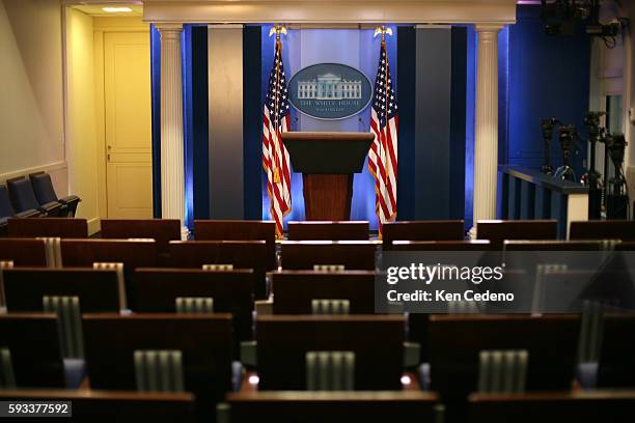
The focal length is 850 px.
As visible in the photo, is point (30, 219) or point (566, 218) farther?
point (566, 218)

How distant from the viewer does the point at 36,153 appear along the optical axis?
9641 mm

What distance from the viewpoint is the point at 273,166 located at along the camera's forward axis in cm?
1030

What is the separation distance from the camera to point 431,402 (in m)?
2.06

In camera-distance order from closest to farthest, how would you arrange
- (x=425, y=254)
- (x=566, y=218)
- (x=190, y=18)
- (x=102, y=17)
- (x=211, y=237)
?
1. (x=425, y=254)
2. (x=211, y=237)
3. (x=566, y=218)
4. (x=190, y=18)
5. (x=102, y=17)

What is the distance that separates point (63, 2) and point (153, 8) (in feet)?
4.42

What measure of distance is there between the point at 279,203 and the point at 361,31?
7.89 feet

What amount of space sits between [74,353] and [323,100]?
732 cm

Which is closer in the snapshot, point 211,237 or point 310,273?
point 310,273

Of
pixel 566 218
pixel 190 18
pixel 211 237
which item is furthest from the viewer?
pixel 190 18

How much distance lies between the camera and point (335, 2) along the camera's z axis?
9.70 metres

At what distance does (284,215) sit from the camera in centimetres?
1041

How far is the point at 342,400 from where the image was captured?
2084 millimetres

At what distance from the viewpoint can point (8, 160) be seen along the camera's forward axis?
883cm

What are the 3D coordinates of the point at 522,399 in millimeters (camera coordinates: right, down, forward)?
(501, 460, 2082)

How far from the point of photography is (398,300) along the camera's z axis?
13.6 ft

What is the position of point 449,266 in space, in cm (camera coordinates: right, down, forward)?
(69, 29, 447)

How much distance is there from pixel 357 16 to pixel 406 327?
20.5ft

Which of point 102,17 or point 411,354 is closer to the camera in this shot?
point 411,354

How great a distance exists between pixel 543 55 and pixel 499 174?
1.63 metres

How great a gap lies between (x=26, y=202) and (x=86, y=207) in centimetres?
264

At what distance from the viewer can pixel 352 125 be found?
423 inches

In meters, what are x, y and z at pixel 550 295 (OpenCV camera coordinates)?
(1.07, 0.39, 3.92)
